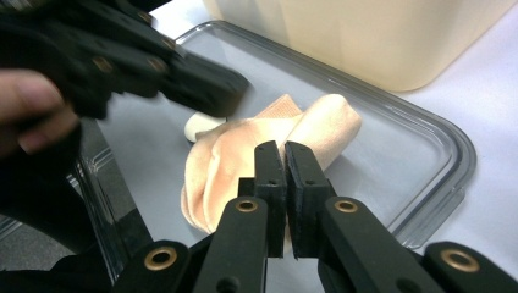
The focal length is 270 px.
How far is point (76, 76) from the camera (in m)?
0.108
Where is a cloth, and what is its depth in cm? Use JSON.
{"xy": [323, 127], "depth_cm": 11.5}
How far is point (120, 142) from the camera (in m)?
0.228
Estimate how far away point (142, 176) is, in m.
0.197
